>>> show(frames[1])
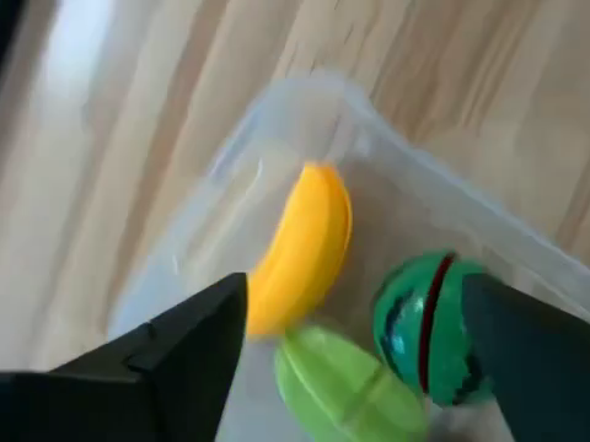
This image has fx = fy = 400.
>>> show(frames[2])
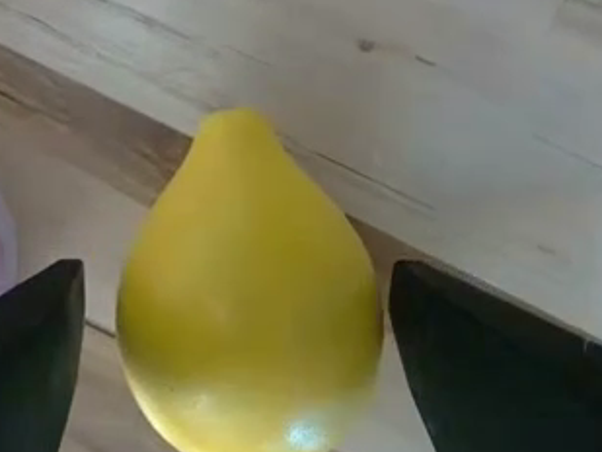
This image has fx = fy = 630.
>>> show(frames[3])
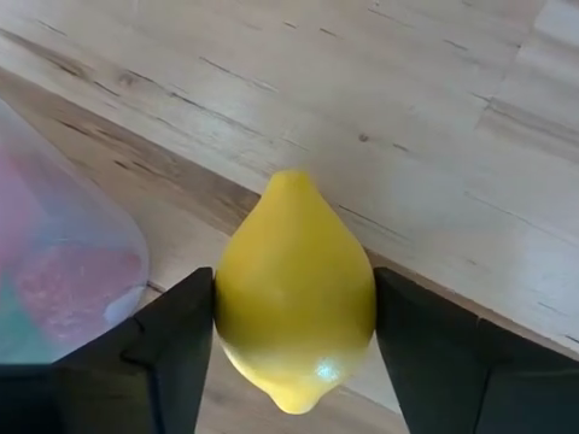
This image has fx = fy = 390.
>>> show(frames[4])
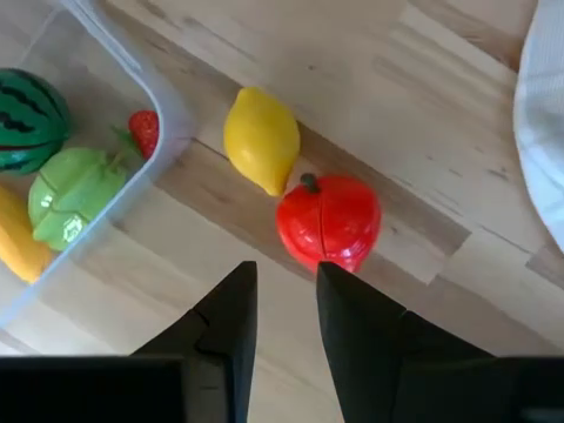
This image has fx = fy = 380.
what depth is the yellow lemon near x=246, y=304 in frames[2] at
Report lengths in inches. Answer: Depth: 4 inches.
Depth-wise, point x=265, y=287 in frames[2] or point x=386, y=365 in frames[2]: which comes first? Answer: Point x=265, y=287 in frames[2] is in front.
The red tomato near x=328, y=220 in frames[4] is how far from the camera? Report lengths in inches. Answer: Somewhere near 8 inches.
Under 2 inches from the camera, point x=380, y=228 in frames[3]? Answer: Nope.
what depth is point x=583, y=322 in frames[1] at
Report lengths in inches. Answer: Approximately 3 inches.
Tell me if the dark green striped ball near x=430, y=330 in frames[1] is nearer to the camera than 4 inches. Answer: Nope.
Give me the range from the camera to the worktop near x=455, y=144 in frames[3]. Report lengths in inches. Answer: 5 inches from the camera.
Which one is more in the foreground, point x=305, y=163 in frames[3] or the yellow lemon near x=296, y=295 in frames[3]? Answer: The yellow lemon near x=296, y=295 in frames[3] is closer.
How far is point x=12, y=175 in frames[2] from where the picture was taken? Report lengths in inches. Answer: Maybe 5 inches.
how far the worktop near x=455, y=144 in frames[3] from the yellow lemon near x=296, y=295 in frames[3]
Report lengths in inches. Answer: That's roughly 3 inches.
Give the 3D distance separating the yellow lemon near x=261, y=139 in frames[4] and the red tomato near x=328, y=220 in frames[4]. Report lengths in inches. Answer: Around 2 inches, point to point.
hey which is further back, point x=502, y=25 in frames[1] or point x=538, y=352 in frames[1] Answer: My answer is point x=502, y=25 in frames[1].
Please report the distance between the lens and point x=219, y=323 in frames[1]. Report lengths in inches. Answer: Around 3 inches.
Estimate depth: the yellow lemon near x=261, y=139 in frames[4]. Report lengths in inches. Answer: I'd say 8 inches.
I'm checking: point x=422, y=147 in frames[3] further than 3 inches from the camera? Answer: Yep.
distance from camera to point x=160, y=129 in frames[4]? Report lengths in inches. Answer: Approximately 9 inches.
